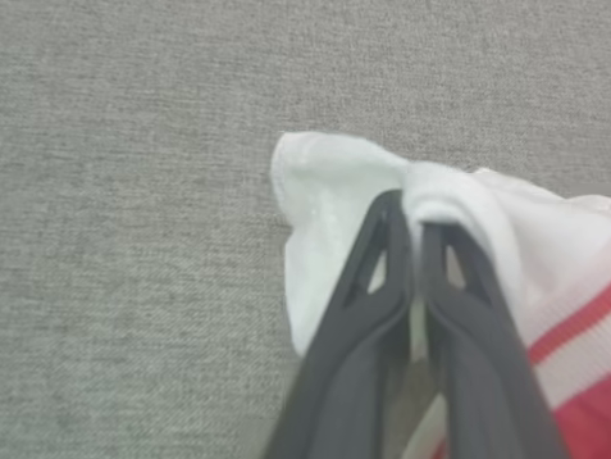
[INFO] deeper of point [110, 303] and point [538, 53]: Point [538, 53]
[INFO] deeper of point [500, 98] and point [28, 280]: Point [500, 98]
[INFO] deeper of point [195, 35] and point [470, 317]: Point [195, 35]
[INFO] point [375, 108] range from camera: 0.205 m
